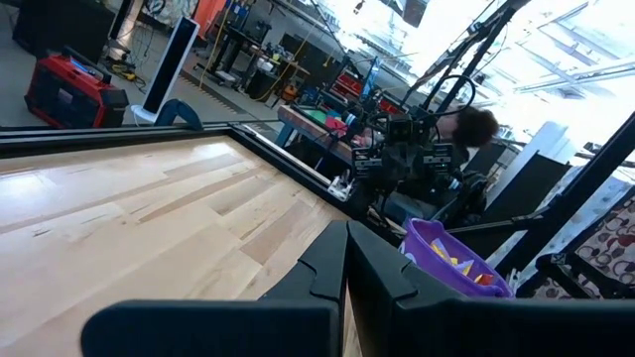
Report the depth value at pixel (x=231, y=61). Roughly 201.7 in from the viewpoint.
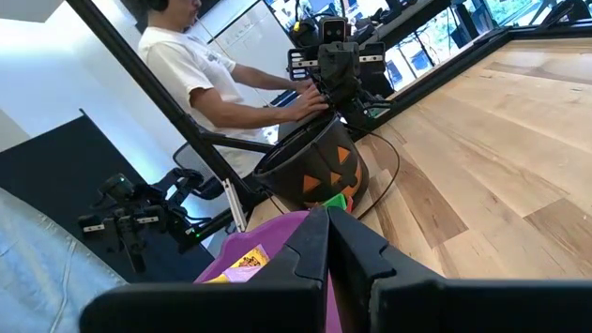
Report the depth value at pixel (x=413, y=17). Roughly 38.7 in from the viewpoint.
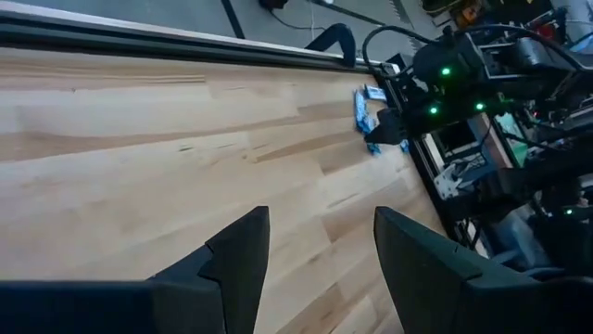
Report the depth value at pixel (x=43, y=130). Roughly 9.3 in from the viewpoint.
